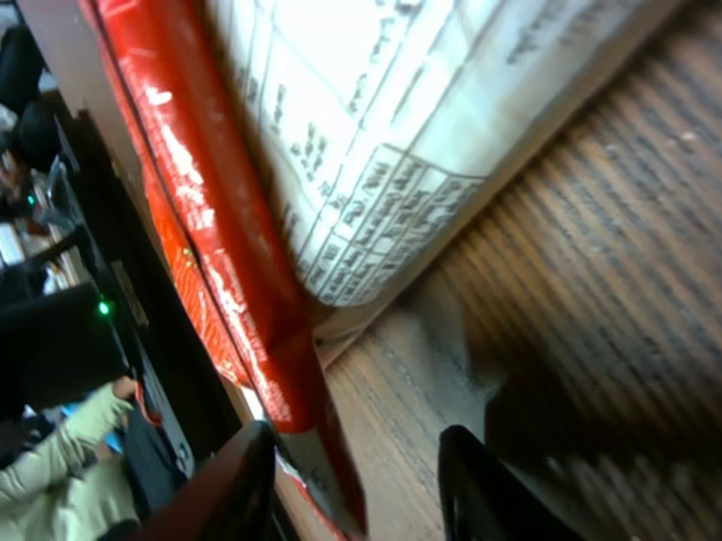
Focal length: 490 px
Input: What's the distance from my viewpoint to point (530, 232)? Tell me briefly.
Output: About 2.8 inches.
Input: How far from the camera would you say point (391, 502) is? Tell me briefly.
Output: Around 5.5 inches.
Input: Depth of point (21, 313) from the viewer? Tell me briefly.
Output: Its depth is about 10.1 inches.
Input: camera to point (424, 254) distance pls
Tell me briefly.
Output: Roughly 2.7 inches.
Input: Which is farther from the spot the photo was taken from, point (262, 179) or point (92, 235)? Tell me briefly.
Output: Point (92, 235) lies farther out.
Input: What's the length of the vector from point (391, 502) to point (65, 274)? Tell me briefly.
Output: That's roughly 9.7 inches.
